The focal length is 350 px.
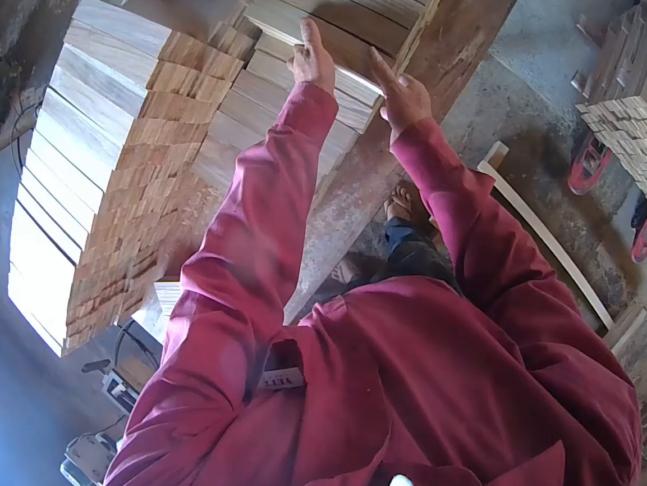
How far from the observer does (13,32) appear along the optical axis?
5.375ft

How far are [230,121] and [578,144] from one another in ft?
4.783

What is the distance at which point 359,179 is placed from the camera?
697 mm

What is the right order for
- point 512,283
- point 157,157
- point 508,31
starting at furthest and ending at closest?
point 508,31, point 157,157, point 512,283

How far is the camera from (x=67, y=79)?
16.24 inches

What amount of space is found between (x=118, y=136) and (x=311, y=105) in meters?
0.287

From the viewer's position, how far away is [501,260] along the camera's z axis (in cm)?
37.7

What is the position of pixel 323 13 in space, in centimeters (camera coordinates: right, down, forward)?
(0.8, -33.2, 42.4)

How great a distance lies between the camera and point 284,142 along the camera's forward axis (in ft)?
1.268

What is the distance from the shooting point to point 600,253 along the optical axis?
128.1 centimetres

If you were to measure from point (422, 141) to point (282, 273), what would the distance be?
0.230 meters

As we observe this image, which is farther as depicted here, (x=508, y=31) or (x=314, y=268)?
(x=508, y=31)

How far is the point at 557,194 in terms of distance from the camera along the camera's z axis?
1263 millimetres

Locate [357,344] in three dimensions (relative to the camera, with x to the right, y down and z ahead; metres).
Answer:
(0.038, 0.110, 0.365)

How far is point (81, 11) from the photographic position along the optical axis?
0.374 meters

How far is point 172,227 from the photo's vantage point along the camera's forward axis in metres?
0.818

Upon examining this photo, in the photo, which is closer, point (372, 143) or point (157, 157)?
point (157, 157)

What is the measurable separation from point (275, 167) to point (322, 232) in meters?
0.374

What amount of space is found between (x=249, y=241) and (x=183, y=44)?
31.6 cm

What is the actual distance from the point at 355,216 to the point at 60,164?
0.591 metres

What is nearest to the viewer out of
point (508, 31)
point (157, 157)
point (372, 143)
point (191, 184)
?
point (157, 157)

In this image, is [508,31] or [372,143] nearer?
[372,143]

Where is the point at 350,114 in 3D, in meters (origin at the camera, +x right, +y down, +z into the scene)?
(0.049, -0.218, 0.563)
